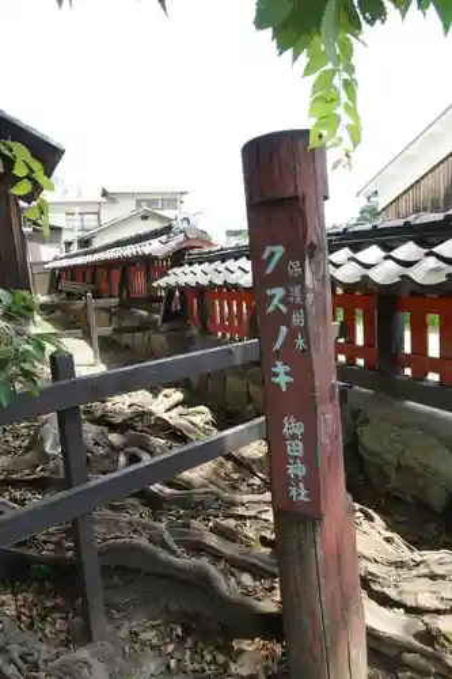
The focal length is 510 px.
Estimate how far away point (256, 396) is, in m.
5.926
